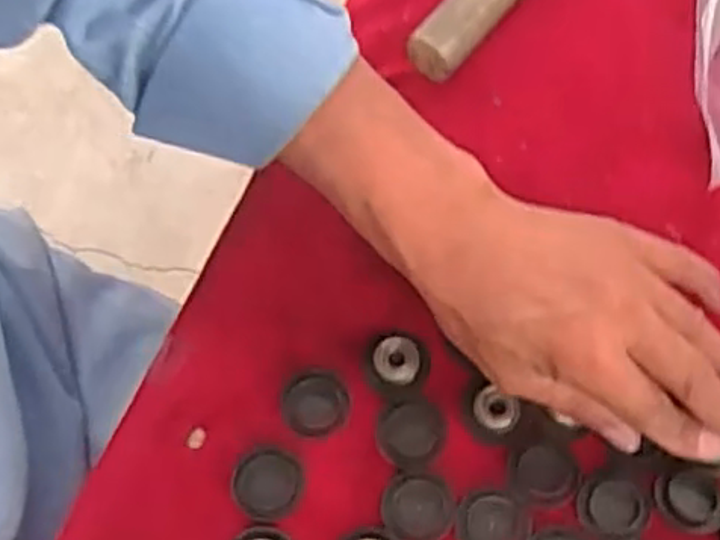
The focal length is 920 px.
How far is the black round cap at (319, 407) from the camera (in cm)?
43.4
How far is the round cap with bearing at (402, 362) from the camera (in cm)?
43.3
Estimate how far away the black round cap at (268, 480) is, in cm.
41.2
